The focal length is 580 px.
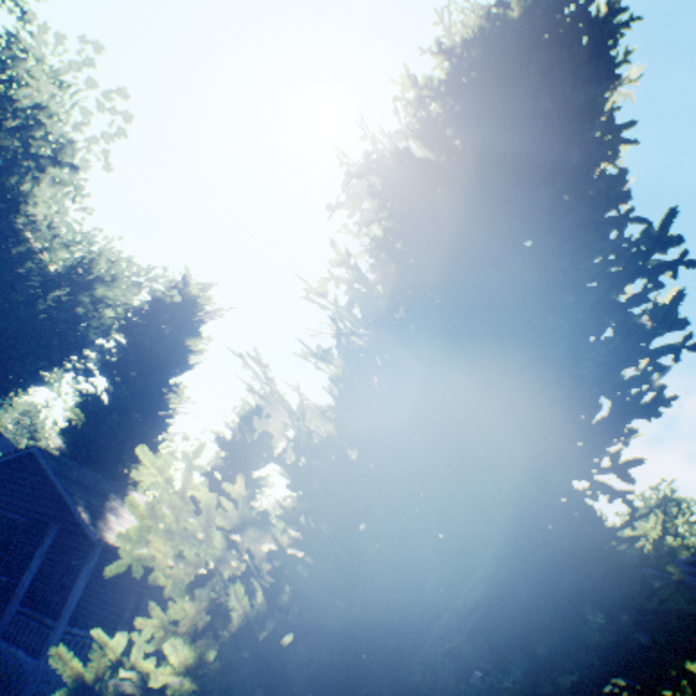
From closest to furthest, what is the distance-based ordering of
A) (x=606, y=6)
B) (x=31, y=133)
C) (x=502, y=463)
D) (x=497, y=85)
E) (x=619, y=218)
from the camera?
1. (x=502, y=463)
2. (x=619, y=218)
3. (x=497, y=85)
4. (x=606, y=6)
5. (x=31, y=133)

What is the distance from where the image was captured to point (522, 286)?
588 cm

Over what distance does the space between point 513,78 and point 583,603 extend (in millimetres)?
6710

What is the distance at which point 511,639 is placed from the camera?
5576 mm

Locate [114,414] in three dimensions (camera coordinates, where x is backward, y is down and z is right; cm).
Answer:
(-3096, 344, -1226)

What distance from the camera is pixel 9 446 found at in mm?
48019

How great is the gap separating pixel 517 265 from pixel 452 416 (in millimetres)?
2095

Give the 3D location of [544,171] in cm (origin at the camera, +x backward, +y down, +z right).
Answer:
(-862, -271, 303)

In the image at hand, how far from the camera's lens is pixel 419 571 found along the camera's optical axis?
22.6ft

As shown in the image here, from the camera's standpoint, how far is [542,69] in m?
7.69

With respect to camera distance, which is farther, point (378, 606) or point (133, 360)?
point (133, 360)

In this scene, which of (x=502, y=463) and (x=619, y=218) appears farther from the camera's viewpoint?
(x=619, y=218)

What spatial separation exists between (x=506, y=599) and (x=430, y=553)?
1.05 m

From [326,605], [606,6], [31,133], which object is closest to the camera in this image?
[326,605]

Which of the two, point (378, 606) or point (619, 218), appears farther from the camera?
point (619, 218)

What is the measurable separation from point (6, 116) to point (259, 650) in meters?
31.5

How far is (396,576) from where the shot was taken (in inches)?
253

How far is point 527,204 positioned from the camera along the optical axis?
8805mm

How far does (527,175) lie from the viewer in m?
8.33

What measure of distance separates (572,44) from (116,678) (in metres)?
10.8

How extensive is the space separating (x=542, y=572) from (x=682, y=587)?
1317 mm

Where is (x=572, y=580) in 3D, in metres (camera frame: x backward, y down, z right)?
(-5.88, 2.34, 2.30)

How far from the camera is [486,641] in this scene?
590 cm
